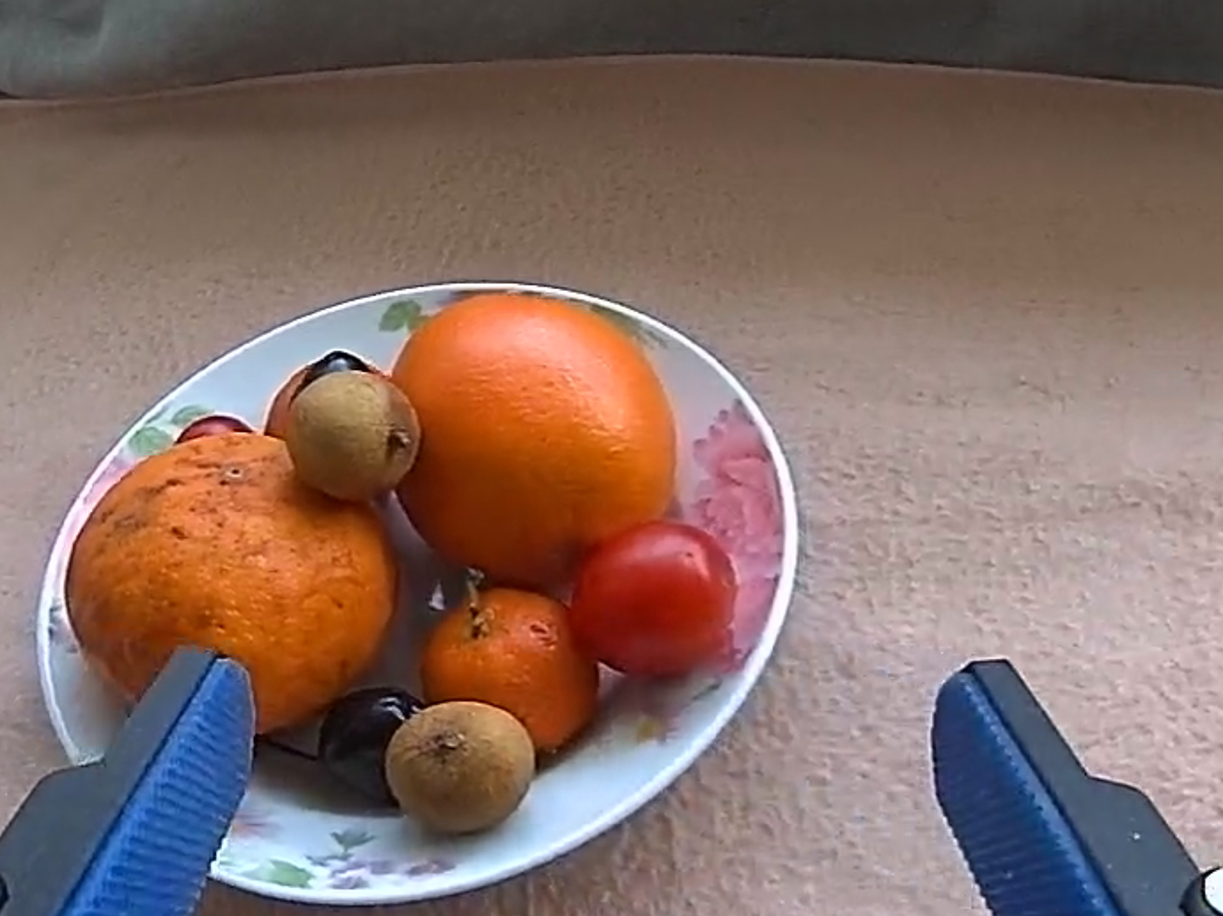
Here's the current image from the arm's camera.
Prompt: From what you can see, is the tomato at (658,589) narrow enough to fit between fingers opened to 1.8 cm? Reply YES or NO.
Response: NO

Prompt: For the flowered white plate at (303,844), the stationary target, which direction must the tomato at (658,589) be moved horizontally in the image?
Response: left

